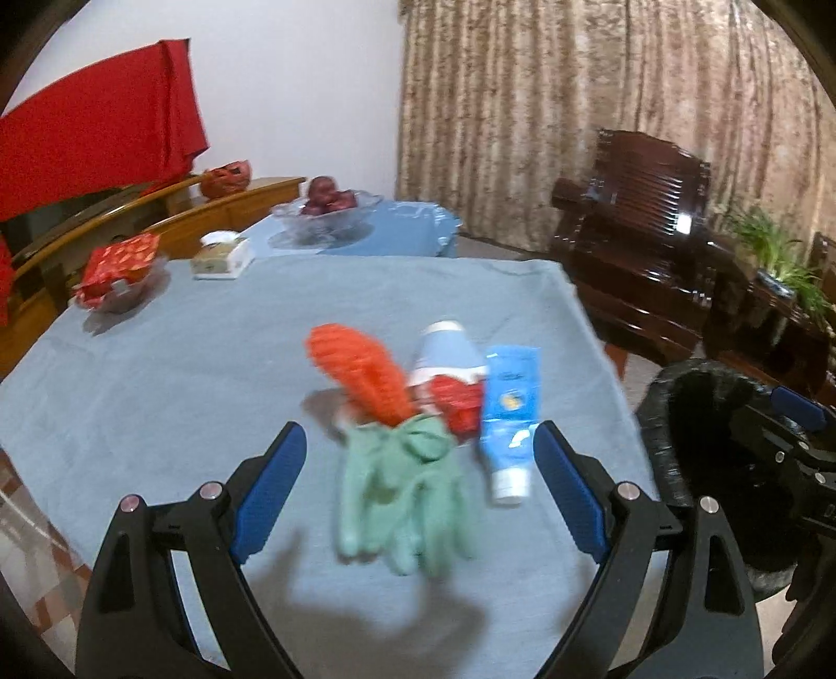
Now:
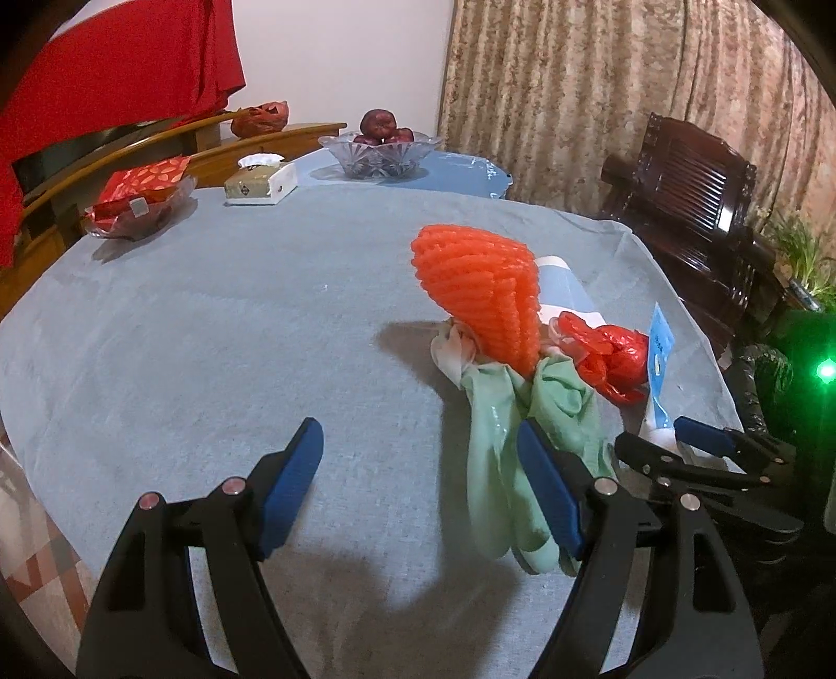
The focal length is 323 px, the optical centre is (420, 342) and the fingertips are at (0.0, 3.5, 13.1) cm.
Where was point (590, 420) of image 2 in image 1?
[445, 463]
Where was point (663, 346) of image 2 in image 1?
[524, 395]
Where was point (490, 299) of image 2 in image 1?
[354, 382]
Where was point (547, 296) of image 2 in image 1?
[433, 359]
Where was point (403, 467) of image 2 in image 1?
[314, 498]
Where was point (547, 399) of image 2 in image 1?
[408, 449]
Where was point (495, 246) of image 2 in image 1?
[349, 346]
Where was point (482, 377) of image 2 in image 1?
[358, 434]
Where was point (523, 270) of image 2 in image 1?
[372, 360]
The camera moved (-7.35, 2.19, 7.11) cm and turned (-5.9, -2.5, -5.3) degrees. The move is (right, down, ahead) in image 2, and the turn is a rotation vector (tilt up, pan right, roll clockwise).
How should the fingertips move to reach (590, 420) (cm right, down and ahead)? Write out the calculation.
In image 1: (445, 463)
Lens distortion: too large to triangulate
Depth by eye ~ 15.7 cm
Right of the camera ~ 9.4 cm
Down from the camera ~ 4.3 cm
Offset = (right, down, depth) - fingertips = (9.4, 4.3, 15.7) - (0.0, 3.5, 13.1) = (9.4, 0.8, 2.6) cm
If I closed now, would that point be between the fingertips? no
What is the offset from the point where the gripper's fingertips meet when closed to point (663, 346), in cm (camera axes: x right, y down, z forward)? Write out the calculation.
In image 1: (524, 395)
Lens distortion: too large to triangulate
Depth by eye ~ 18.6 cm
Right of the camera ~ 17.8 cm
Down from the camera ~ 0.2 cm
Offset = (right, down, depth) - fingertips = (17.8, 0.2, 18.6) - (0.0, 3.5, 13.1) = (17.8, -3.3, 5.5) cm
If I closed now, would that point be between the fingertips? no
